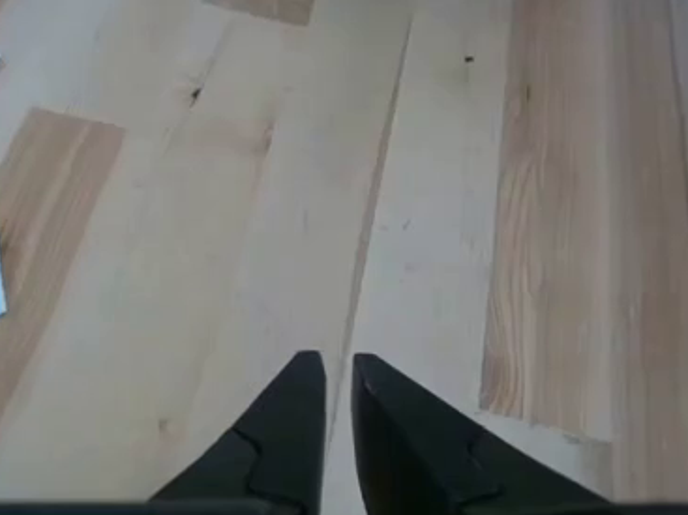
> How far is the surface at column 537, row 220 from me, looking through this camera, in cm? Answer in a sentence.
The camera is separated from the surface at column 537, row 220 by 23.4 cm.
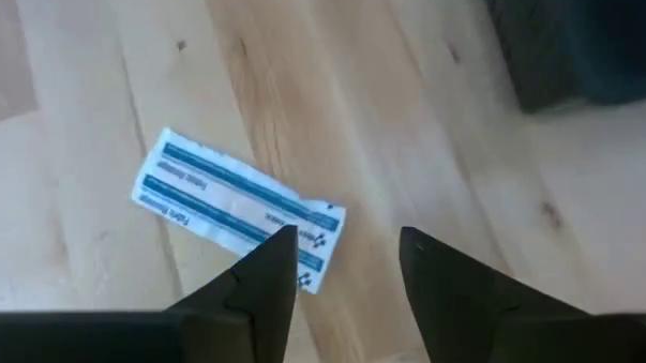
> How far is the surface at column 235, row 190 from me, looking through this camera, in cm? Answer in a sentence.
The camera is separated from the surface at column 235, row 190 by 14.2 cm.
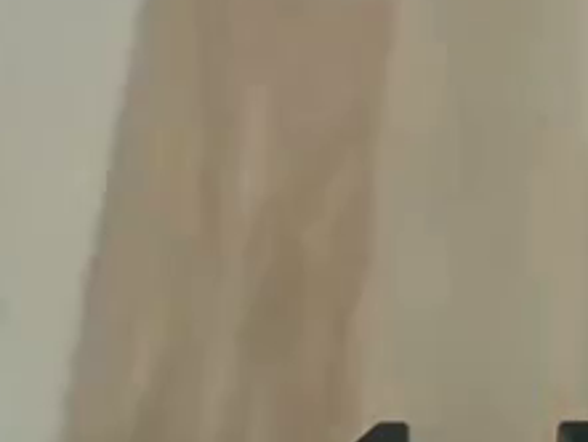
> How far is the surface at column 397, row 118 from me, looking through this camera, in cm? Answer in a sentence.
The camera is separated from the surface at column 397, row 118 by 17.5 cm.
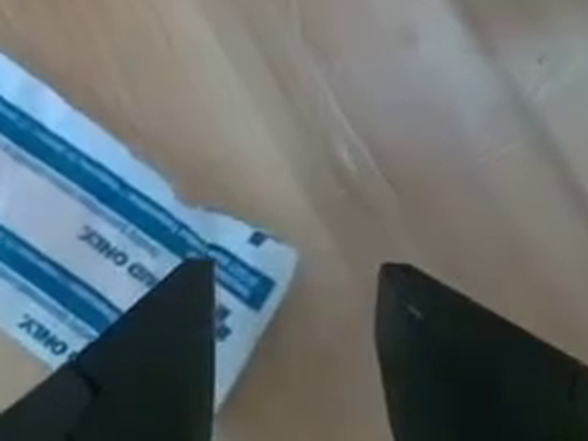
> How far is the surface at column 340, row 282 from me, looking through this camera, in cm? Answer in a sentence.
The camera is separated from the surface at column 340, row 282 by 12.1 cm.
